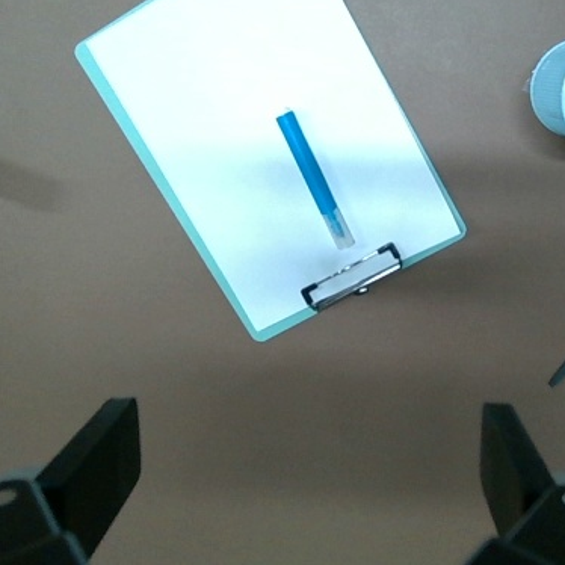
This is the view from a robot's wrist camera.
**Question:** Say whether the arm needs to shift left or right to align with the clipboard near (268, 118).
1: right
2: left
**Answer:** 2: left

**Question:** How far forward of the tool tip is the clipboard, along the tool axis?
1: 0.197m
2: 0.638m
3: 0.354m
4: 0.109m
**Answer:** 3: 0.354m

